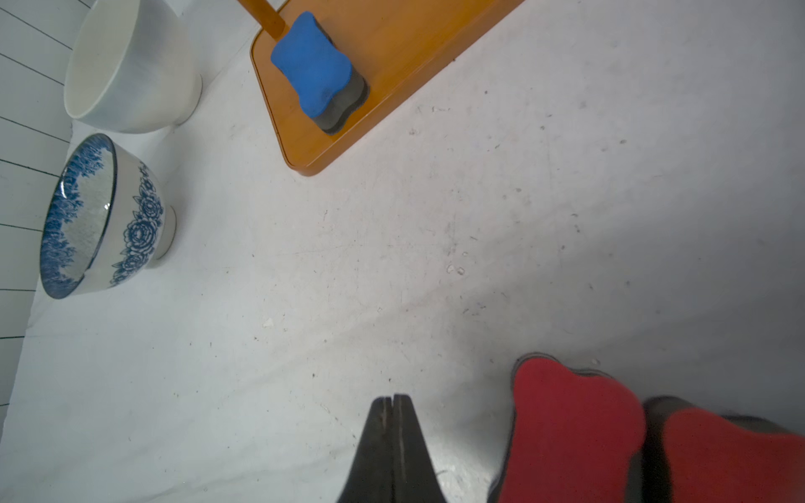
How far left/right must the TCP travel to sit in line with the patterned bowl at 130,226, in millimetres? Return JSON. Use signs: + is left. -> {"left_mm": 189}
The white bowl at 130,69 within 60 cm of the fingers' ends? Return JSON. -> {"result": true}
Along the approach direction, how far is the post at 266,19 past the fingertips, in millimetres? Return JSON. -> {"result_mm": 196}
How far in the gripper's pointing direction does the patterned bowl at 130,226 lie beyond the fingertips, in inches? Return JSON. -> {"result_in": 4.9}
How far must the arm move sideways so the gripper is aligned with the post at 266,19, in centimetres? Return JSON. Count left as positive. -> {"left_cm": 9.5}
